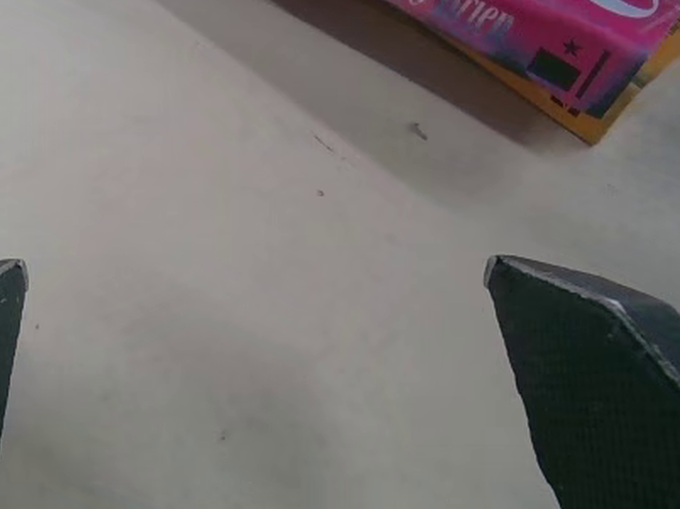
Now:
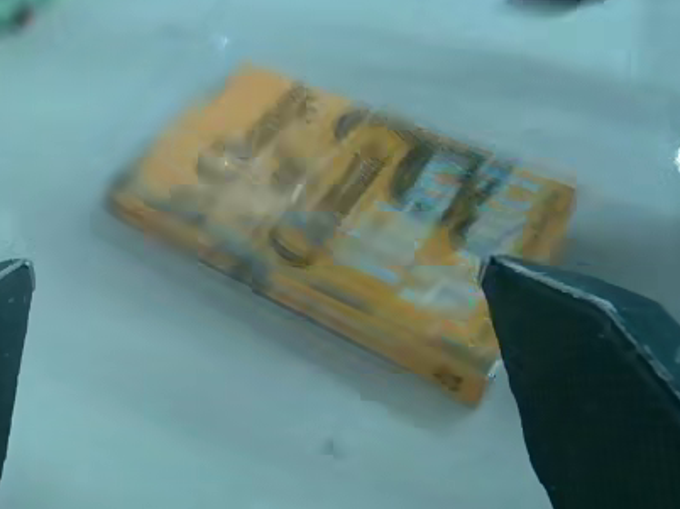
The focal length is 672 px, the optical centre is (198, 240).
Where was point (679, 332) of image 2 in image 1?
on the gripper
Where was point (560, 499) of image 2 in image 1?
on the gripper
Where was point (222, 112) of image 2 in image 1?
out of view
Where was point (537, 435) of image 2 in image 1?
on the gripper
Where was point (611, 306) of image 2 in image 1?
on the gripper
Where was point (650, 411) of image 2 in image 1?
on the gripper
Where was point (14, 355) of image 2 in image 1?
on the gripper
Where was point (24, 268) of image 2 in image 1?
on the gripper
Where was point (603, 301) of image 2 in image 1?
on the gripper
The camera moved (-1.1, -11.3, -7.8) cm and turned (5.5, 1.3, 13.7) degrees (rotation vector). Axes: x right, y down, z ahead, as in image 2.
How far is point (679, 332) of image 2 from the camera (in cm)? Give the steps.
Same point in image 1: it moves with the camera, so can't triangulate
Estimated depth ≈ 6.9 cm
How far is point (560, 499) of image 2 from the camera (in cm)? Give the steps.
Same point in image 1: it moves with the camera, so can't triangulate
Estimated depth ≈ 8.0 cm
